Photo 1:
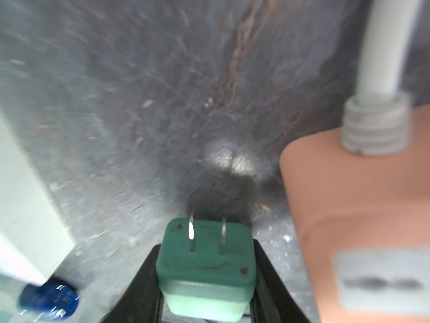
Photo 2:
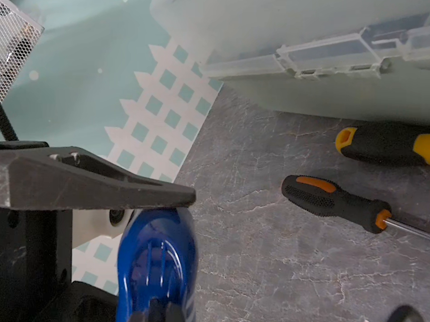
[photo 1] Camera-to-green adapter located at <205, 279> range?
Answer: 6.5 cm.
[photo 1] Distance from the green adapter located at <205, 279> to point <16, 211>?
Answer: 11.9 cm.
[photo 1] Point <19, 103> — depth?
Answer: 8.0 cm.
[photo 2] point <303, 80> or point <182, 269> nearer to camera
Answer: Point <182, 269>.
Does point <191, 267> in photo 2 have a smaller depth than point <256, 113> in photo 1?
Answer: Nope.
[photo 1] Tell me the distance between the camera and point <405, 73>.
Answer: 5.3 cm.
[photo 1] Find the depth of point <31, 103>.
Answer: 7.9 cm.
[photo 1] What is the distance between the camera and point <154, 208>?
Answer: 10.8 cm.
